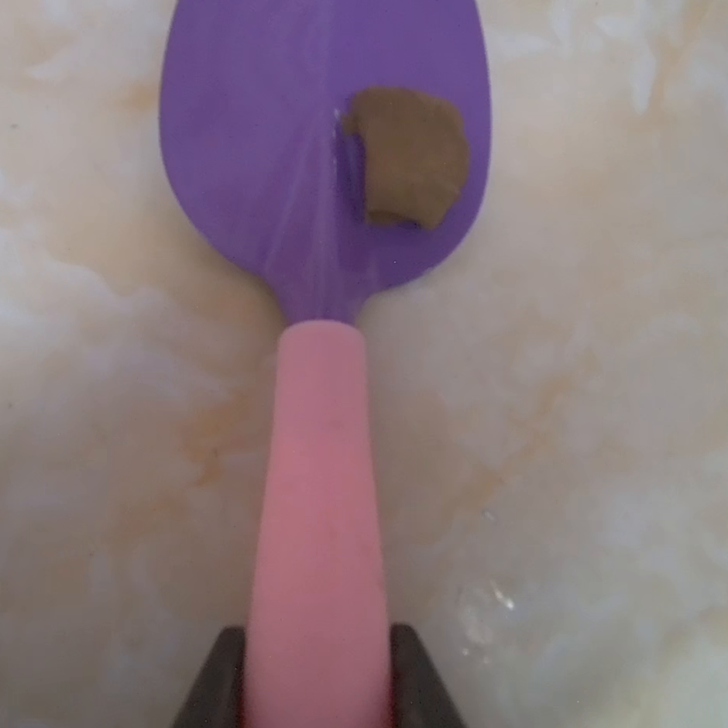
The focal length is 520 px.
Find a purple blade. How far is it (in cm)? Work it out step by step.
Position in the image: (328, 1)
Edges: (159, 111), (489, 111)
Apparent size = 489 - 159 = 330 px
Real size: about 7.2 cm
Distance from the camera = focal length * real size / apparent size = 520 * 7.2 / 330 = 11.3 cm
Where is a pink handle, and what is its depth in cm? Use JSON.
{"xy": [317, 715], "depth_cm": 7.2}
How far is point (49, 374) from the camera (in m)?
0.103
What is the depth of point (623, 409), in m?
0.118
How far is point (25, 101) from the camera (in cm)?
11.2
